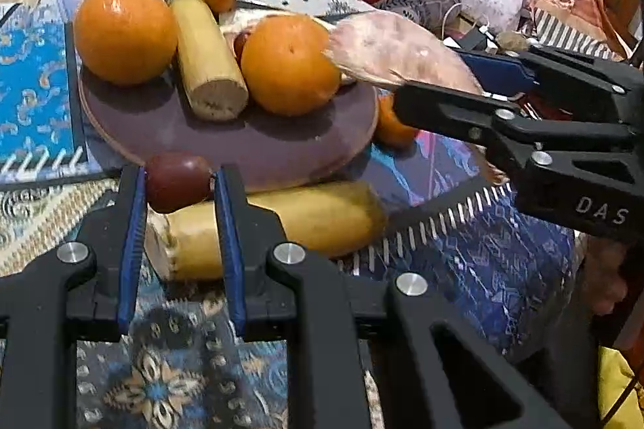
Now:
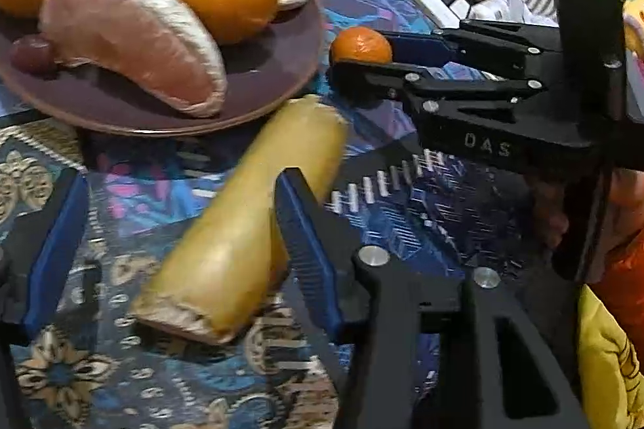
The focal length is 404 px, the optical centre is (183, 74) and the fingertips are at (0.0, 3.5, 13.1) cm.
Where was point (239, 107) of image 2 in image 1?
[306, 169]
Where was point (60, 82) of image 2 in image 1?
[154, 142]
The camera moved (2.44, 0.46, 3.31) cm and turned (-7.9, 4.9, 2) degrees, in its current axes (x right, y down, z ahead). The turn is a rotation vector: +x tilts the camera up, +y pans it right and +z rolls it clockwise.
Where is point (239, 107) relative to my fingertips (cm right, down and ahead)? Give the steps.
Same point in image 1: (306, 169)
Lens distortion: too large to triangulate
Depth by eye ≈ 17.5 cm
Right of the camera = (x - centre x) · depth / focal length = (239 - 183) · 17.5 / 404 = 2.4 cm
Down from the camera = (y - centre y) · depth / focal length = (107 - 74) · 17.5 / 404 = 1.4 cm
Offset = (right, down, depth) - fingertips = (2.4, 1.4, 17.5) - (0.0, 3.5, 13.1) = (2.4, -2.1, 4.4) cm
Between the fingers? no
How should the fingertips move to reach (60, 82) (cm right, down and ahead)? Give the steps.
Same point in image 1: (154, 142)
Lens distortion: small
With the camera's turn undone = (154, 142) rotated by (7.9, -4.9, -2) degrees = (121, 88)
Disparity in x = 121 - 60 = 61 px
Pixels from centre = 121 - 183 = -62 px
Depth = (focal length · move right - pixels from centre · move ahead) / disparity = (404 · 2.44 - (-62) · 3.31) / 61 = (985.76 - (-205.22)) / 61 = 1190.98 / 61 = 19.5 cm
Right of the camera ≈ -6.1 cm
Down from the camera ≈ 0.4 cm
Offset = (right, down, depth) - fingertips = (-6.1, 0.4, 19.5) - (0.0, 3.5, 13.1) = (-6.1, -3.1, 6.4) cm
Between the fingers? no
